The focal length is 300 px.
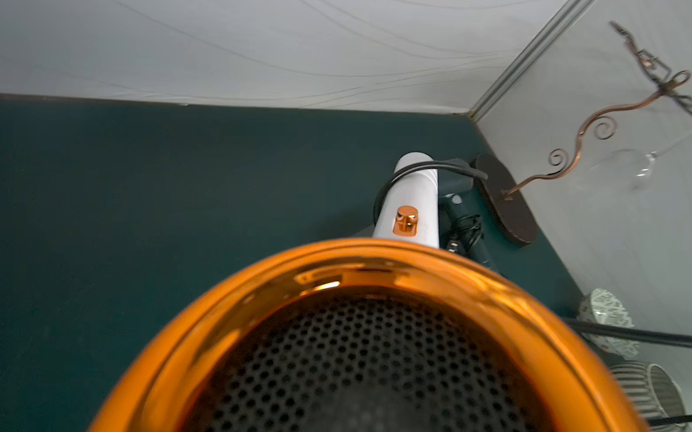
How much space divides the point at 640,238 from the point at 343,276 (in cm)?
77.3

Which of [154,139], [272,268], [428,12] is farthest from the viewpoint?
[428,12]

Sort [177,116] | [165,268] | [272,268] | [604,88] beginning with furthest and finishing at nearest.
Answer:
[604,88]
[177,116]
[165,268]
[272,268]

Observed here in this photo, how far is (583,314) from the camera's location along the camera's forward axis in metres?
0.543

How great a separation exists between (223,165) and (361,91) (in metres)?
0.303

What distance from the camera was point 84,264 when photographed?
0.323 meters

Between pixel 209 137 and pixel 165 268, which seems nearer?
pixel 165 268

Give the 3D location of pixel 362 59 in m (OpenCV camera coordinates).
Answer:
(0.031, -0.259, 0.521)

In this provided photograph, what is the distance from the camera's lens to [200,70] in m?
0.428

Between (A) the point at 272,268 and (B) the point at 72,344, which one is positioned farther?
(B) the point at 72,344

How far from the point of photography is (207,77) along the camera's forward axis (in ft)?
1.446

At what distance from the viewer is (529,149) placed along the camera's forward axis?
2.362 ft

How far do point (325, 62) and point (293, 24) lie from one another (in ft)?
0.281

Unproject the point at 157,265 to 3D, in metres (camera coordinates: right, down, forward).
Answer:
(-0.207, 0.051, 0.347)

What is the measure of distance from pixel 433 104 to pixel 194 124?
1.694ft

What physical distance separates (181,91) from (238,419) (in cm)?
48.5

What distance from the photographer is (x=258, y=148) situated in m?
0.471

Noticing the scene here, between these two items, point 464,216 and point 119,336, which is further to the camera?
point 464,216

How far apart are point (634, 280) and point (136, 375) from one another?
839mm

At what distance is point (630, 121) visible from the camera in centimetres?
46.5

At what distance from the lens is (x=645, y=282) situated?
0.576m

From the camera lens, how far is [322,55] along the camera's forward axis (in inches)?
19.08

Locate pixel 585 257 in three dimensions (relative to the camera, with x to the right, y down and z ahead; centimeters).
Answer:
(54.7, 8.9, 65.0)
